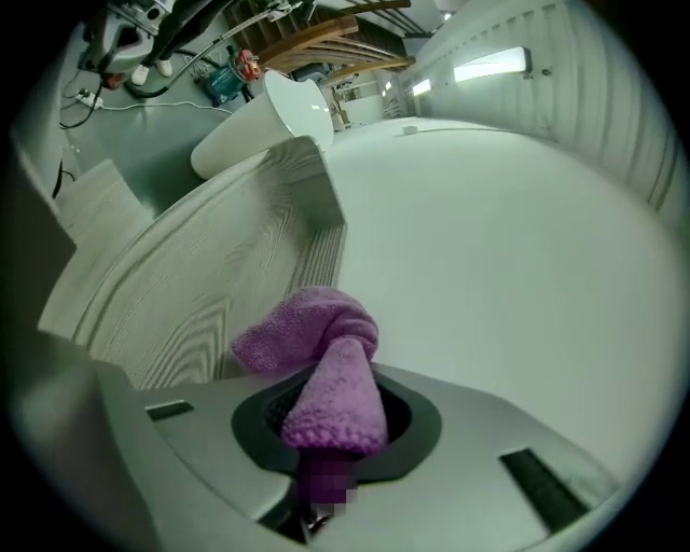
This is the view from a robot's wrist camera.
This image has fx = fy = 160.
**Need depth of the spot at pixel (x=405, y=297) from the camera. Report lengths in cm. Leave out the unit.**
14.4

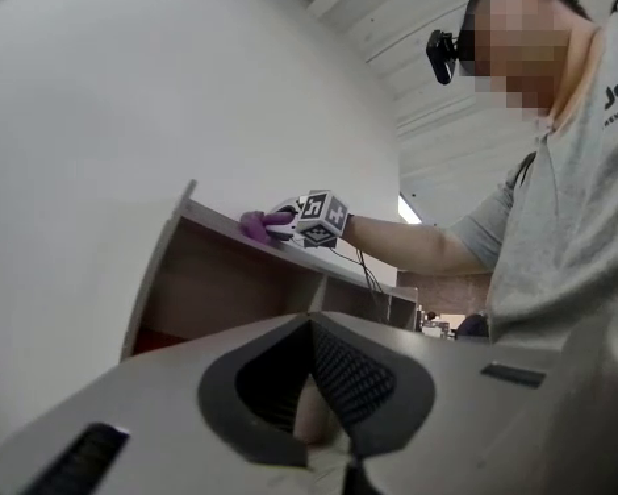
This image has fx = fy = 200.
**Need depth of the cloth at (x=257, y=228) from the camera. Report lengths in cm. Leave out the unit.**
42.9

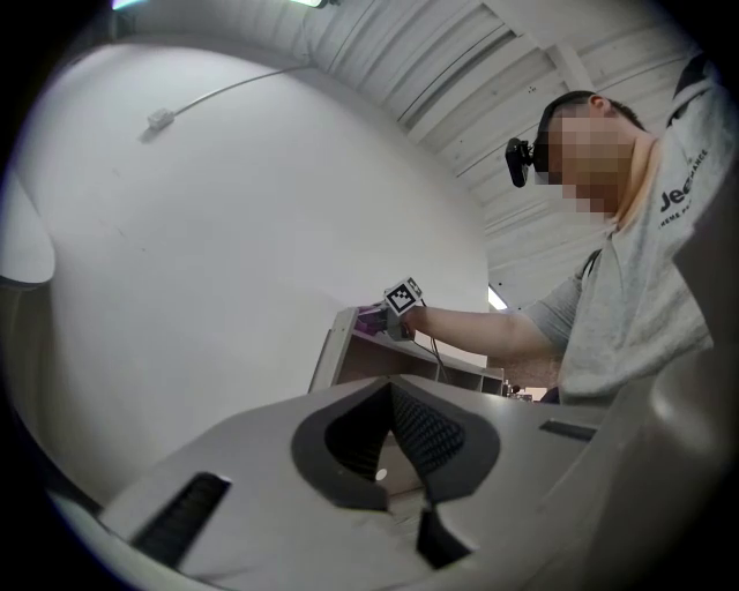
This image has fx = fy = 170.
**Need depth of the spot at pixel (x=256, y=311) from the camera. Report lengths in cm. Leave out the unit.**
40.3

